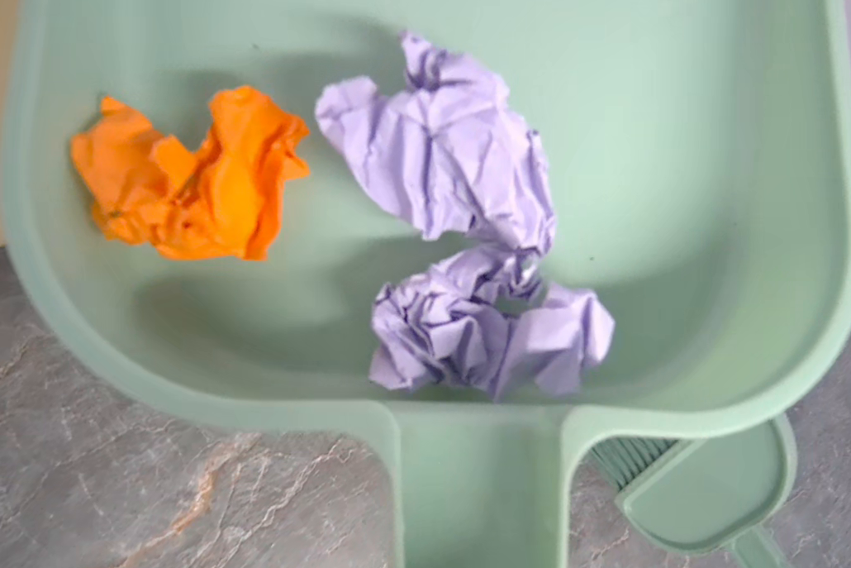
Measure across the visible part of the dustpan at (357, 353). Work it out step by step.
Physical span ~ 11.8 cm
Endpoints: (74, 353), (838, 353)
Apparent span = 838 - 74 = 764 px
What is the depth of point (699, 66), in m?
0.128
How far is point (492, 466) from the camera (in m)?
0.082
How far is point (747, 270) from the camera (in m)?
0.120
